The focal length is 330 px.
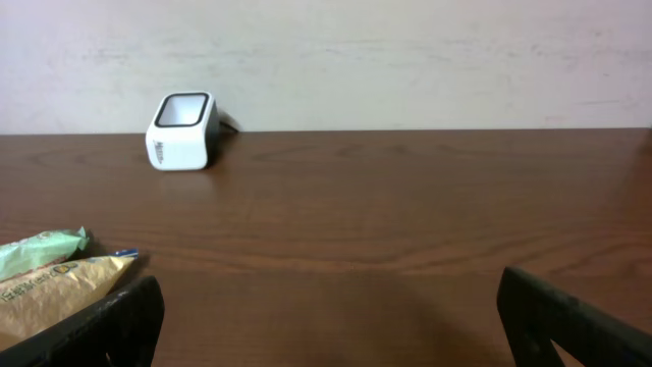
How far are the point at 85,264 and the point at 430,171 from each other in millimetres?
413

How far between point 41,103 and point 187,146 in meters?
0.37

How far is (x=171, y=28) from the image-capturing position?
0.53m

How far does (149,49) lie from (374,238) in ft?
1.60

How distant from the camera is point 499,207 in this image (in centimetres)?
39.3

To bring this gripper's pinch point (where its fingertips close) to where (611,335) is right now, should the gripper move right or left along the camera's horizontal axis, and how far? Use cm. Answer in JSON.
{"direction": "right", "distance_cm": 5.4}

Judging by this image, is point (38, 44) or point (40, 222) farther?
point (38, 44)

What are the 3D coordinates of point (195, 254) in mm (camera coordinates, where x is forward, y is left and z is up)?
(344, 134, -75)

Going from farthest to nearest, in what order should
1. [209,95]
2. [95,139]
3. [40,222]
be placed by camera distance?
[95,139] → [209,95] → [40,222]

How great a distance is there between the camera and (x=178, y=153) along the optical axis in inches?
18.84

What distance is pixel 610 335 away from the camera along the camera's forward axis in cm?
6.1

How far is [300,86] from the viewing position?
571mm

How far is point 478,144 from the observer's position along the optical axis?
0.54 m

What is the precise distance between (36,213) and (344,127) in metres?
0.47

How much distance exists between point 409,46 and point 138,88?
0.47 m

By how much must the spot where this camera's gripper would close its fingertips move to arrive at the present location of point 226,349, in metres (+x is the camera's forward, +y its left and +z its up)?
(0.158, 0.074, -0.093)

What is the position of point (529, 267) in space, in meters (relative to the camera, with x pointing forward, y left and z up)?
(0.311, -0.195, -0.081)

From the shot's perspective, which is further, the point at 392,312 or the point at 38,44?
the point at 38,44

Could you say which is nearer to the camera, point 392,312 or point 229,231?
point 392,312

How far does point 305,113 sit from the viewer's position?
59.6 centimetres

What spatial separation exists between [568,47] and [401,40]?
266 millimetres

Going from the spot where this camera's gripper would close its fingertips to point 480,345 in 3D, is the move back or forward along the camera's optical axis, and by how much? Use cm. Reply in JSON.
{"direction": "forward", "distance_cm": 15.2}

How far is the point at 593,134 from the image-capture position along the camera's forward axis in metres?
0.56

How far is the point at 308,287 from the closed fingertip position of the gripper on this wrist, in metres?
0.21

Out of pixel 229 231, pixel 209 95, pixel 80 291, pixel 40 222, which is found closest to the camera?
pixel 80 291

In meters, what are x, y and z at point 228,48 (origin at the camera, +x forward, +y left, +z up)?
(0.545, 0.156, 0.221)

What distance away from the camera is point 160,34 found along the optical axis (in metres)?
0.54
